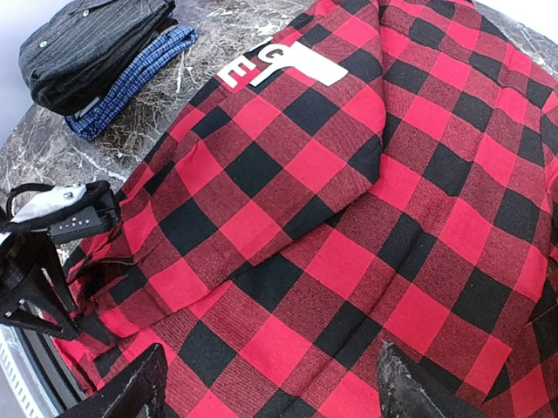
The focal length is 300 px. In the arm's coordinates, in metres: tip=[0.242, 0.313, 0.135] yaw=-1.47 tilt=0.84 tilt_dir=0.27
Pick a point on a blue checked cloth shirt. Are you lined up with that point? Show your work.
Blue checked cloth shirt: at (175, 41)
Going straight down, the gripper lands at: (303, 341)
Error right in the image ≈ -0.152 m
Error up in the image ≈ 0.356 m
Image right, in the arm's axes = (cos(yaw), sin(yaw)) = (cos(-1.47), sin(-1.47)) = (0.101, -0.995)
Image up, in the arm's axes = (-sin(yaw), cos(yaw)) = (0.995, 0.101)
Move = error right × image right + error up × image up = -0.152 × (0.101, -0.995) + 0.356 × (0.995, 0.101) = (0.339, 0.187) m
New position = tip + move = (0.242, 0.313) + (0.339, 0.187) = (0.581, 0.500) m
Length of the move = √(0.339² + 0.187²) = 0.387 m
Lined up (within 0.02 m)? 0.387 ≥ 0.02, so no
